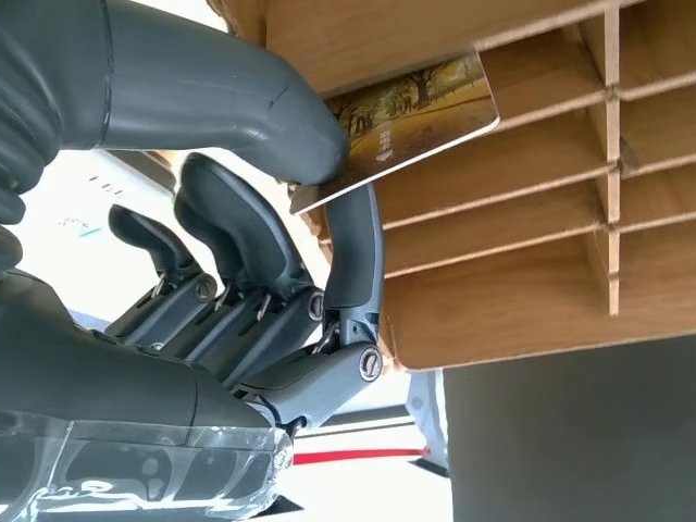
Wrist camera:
Which would the camera see as farther away: the spot at pixel (404, 97) or the wooden box at (578, 163)? -> The wooden box at (578, 163).
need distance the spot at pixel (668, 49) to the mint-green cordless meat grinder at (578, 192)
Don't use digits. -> Not in frame.
